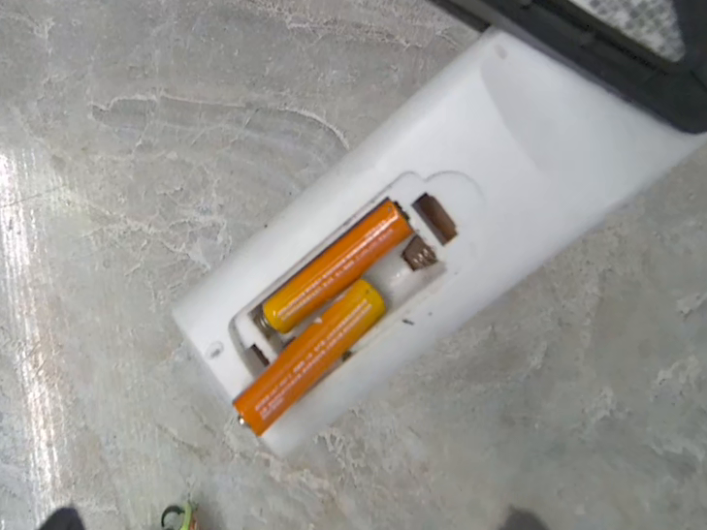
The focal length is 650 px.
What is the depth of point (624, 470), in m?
0.343
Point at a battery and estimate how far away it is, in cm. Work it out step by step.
Position in the image: (357, 309)
Edges: (243, 421), (377, 292)
Apparent size = √((377 - 243)² + (421 - 292)²) = 186 px
Actual size ≈ 4.3 cm
Depth = focal length · actual size / apparent size = 650 · 4.3 / 186 = 15.0 cm
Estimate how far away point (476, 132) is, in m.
0.149
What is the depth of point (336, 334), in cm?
15.7
